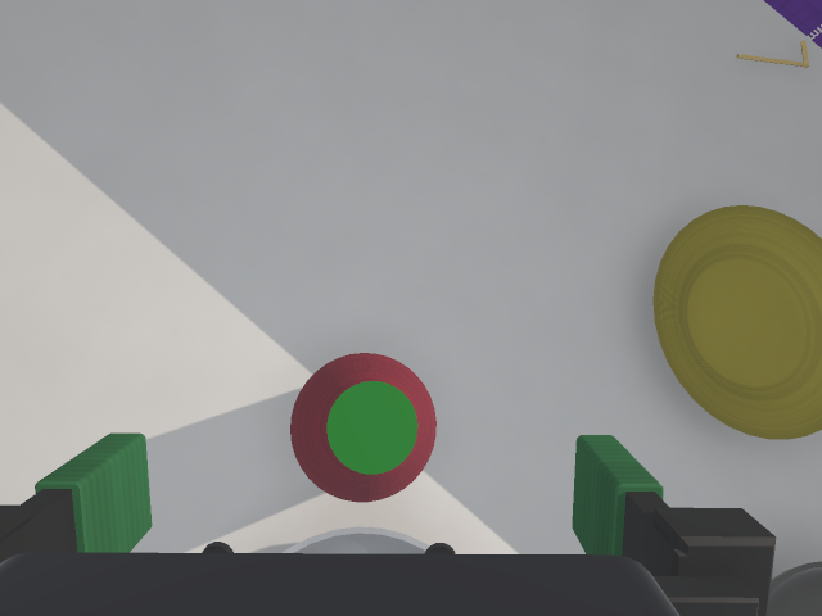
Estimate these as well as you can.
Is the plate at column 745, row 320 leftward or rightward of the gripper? right
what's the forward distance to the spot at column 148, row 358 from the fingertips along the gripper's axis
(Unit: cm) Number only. 16.5
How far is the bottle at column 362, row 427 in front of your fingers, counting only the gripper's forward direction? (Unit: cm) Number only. 4.0
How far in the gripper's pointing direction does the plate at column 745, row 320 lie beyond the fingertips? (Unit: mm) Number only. 225
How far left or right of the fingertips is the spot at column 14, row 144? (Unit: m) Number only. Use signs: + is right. -0.221
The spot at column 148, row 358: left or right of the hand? left
